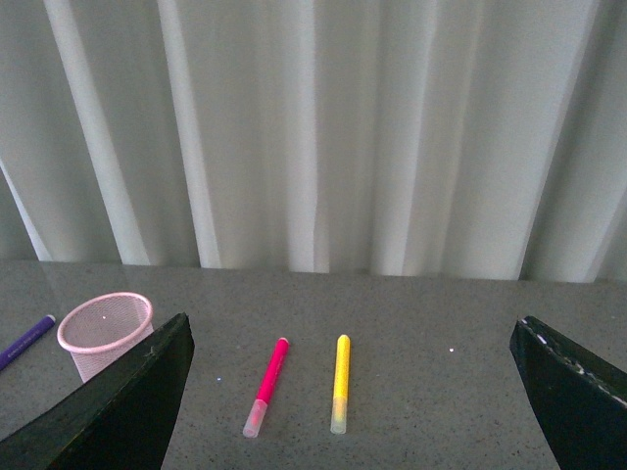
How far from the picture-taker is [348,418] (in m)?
0.405

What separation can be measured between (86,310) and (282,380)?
0.226 metres

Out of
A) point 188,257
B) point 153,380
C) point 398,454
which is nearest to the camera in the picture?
point 153,380

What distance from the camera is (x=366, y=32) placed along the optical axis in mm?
507

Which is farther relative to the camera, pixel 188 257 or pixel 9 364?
pixel 188 257

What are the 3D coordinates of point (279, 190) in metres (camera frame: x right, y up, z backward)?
(-0.055, 0.080, -0.630)

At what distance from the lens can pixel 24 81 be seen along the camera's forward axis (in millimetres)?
558

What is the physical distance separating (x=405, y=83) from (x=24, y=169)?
59.0 centimetres

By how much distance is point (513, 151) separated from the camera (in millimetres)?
541

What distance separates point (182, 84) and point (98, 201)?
0.294m

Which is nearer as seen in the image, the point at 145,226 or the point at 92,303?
the point at 92,303

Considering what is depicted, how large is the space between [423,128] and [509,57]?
0.136m

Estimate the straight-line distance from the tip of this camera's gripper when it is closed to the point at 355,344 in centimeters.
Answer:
41.9

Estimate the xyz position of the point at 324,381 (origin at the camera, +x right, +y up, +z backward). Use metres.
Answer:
(0.013, -0.163, -0.449)

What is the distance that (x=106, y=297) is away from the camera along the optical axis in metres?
0.423

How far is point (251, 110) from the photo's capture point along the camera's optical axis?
56.4cm

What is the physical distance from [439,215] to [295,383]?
1.136ft

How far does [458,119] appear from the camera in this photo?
1.789ft

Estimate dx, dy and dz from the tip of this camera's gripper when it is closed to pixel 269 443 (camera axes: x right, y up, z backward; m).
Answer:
(-0.051, -0.178, -0.281)

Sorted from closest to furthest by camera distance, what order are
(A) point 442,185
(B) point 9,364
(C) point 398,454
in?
(C) point 398,454
(B) point 9,364
(A) point 442,185

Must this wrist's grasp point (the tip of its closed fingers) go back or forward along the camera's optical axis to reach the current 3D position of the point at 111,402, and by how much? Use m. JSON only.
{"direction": "back", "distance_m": 0.032}

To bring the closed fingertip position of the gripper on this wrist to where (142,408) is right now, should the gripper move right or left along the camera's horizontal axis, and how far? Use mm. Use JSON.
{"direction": "left", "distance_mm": 42}

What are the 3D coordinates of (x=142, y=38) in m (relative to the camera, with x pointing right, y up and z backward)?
(-0.234, 0.276, -0.529)

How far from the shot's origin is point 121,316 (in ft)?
1.423

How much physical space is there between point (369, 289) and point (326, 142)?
0.766 feet

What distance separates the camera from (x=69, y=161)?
2.074 feet

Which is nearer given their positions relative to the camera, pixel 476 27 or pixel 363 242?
pixel 476 27
